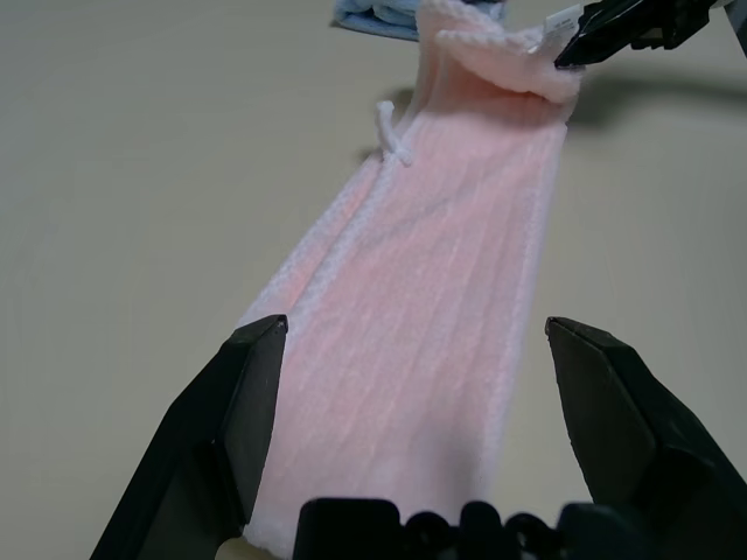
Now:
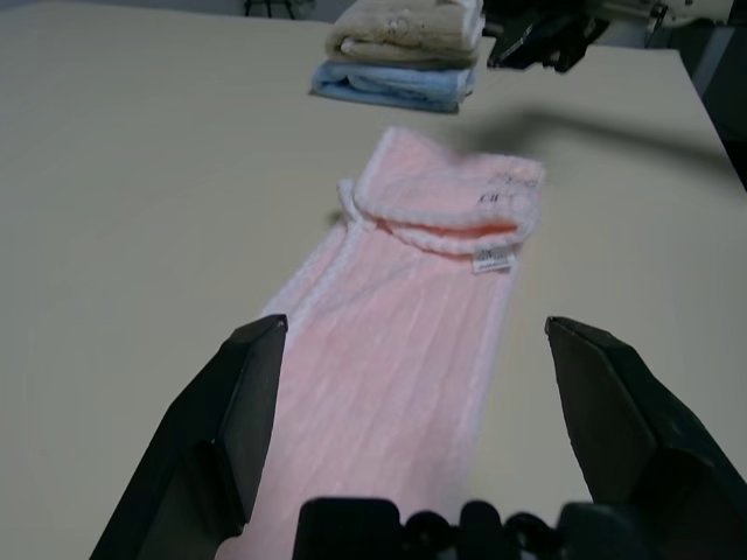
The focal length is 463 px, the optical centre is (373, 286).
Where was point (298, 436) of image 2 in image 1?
[347, 354]
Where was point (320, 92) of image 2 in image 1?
[343, 24]
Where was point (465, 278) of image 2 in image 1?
[503, 210]
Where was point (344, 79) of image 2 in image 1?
[369, 10]
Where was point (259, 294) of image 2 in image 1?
[298, 222]
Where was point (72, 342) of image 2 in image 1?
[116, 264]
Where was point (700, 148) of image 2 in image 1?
[741, 89]
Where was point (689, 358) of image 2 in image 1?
[726, 292]
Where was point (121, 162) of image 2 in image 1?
[144, 91]
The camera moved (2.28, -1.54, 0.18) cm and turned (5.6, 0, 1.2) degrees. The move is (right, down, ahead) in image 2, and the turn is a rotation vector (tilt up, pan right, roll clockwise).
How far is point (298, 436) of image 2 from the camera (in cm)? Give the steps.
In image 1: (347, 354)
Lens distortion: small
Corrected for the turn = (347, 354) rotated by (-5.6, 0, -1.2) degrees = (348, 402)
Parallax in x = 348 - 298 = 50 px
Pixels from centre = 348 - 373 = -25 px
Depth = (focal length · move right - pixels from centre · move ahead) / parallax = (463 · 2.28 - (-25) · 0.18) / 50 = (1055.64 - (-4.5)) / 50 = 1060.14 / 50 = 21.2 cm
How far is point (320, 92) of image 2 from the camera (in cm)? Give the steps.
In image 1: (343, 24)
Lens distortion: small
Corrected for the turn = (343, 24) rotated by (-5.6, 0, -1.2) degrees = (340, 81)
Parallax in x = 340 - 320 = 20 px
Pixels from centre = 340 - 373 = -33 px
Depth = (focal length · move right - pixels from centre · move ahead) / parallax = (463 · 2.28 - (-33) · 0.18) / 20 = (1055.64 - (-5.94)) / 20 = 1061.58 / 20 = 53.1 cm
